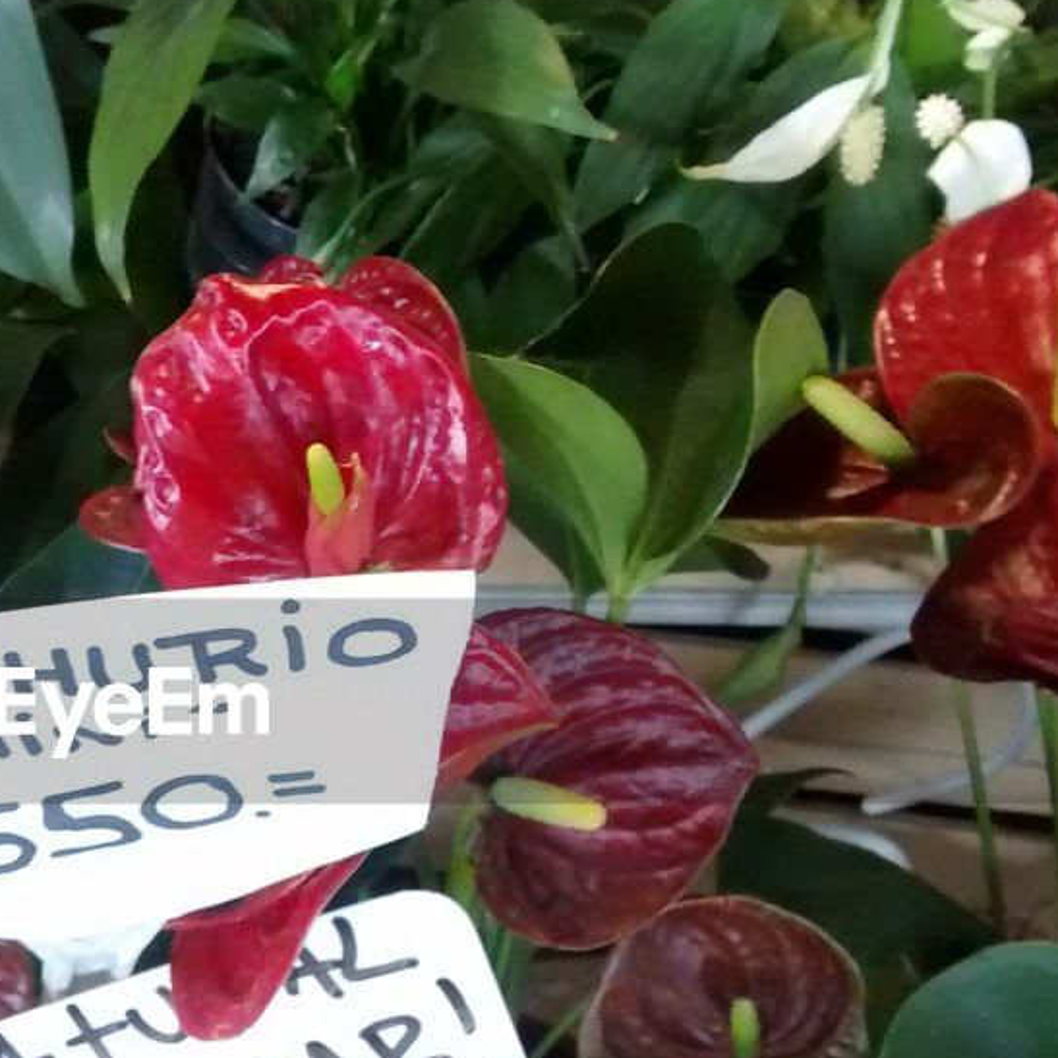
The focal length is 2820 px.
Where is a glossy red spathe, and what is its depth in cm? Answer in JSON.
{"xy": [1022, 285], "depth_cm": 62.5}
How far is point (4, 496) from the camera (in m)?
0.761
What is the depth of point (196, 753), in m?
0.564
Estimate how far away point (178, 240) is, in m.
0.875
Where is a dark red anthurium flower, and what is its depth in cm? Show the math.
Pixel: (310, 434)
Opposite edges: (86, 507), (482, 409)
Size in pixels = √((482 − 86)² + (507 − 409)²) = 408 px
True size ≈ 8.1 cm
Depth = focal length × true size / size in pixels = 2820 × 8.1 / 408 = 56.0 cm
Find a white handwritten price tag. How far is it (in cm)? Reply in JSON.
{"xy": [76, 759], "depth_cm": 56.7}
